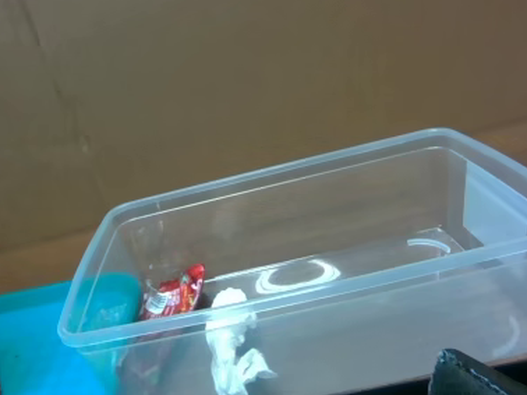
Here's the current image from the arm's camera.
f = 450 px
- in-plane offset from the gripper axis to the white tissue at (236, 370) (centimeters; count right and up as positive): (1, -14)
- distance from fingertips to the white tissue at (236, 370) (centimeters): 21
